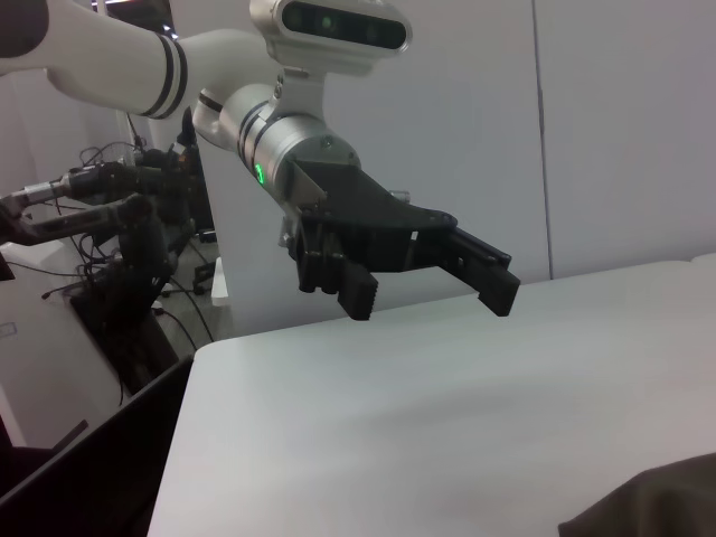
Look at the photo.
**Question:** please estimate depth for the point at 496,510
Give it in mm.
**Answer:** 398 millimeters.

**Question:** Does the camera see the point at 292,81 from a shorter distance than the point at 498,54? Write 1 for yes and 0 for no.
**Answer:** 1

**Question:** Is the point at 280,378 less than 1000 millimeters out from the lens? Write 1 for yes and 0 for no.
**Answer:** 1

**Question:** Could you estimate how far the point at 107,380 is from the camera? Give it in mm.
**Answer:** Its depth is about 1966 millimeters.

**Question:** Depth reading at the point at 242,303? Give it in mm.
**Answer:** I'd estimate 829 millimeters.

**Question:** The point at 209,194 is less than 300 millimeters from camera, true? Write 1 for yes and 0 for no.
**Answer:** 0

**Question:** distance between the point at 496,510 and the point at 242,303? Give it in mm.
**Answer:** I'd say 497 millimeters.

